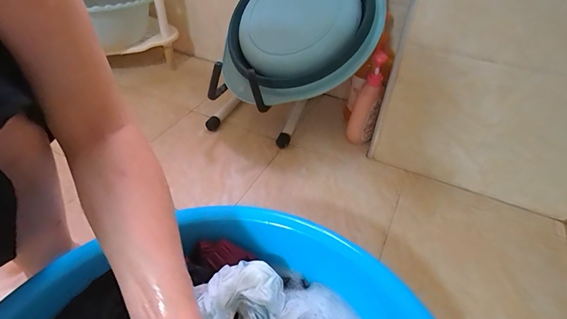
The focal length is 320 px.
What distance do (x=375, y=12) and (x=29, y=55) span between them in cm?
58.0

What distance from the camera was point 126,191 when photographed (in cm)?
28.6

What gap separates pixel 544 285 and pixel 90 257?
694 millimetres

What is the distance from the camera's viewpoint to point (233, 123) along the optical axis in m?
0.874

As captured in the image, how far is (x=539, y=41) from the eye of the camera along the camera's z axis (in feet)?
1.839

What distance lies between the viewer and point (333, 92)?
968mm

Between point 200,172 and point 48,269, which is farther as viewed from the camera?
point 200,172

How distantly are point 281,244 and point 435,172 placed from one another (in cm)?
46.4

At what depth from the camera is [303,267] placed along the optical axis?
434mm

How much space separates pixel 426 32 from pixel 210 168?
52.6cm

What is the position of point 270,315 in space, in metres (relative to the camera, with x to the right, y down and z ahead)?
(-0.015, 0.185, 0.380)

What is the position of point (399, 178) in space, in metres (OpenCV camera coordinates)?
(0.264, 0.042, 0.732)

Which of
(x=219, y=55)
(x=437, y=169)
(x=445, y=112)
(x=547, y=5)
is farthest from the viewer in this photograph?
(x=219, y=55)

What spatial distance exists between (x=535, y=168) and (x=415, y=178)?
0.218 metres

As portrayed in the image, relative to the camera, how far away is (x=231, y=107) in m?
0.895

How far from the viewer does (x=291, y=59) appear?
0.708 metres

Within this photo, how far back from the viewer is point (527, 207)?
67.3cm

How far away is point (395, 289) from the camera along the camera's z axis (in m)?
0.360

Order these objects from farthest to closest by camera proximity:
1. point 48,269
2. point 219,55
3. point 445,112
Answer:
1. point 219,55
2. point 445,112
3. point 48,269

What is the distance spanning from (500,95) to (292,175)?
1.452ft

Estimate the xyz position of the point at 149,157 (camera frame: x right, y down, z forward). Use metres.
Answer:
(-0.132, -0.002, 0.316)

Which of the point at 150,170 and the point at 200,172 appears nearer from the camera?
the point at 150,170

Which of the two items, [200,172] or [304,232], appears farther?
[200,172]
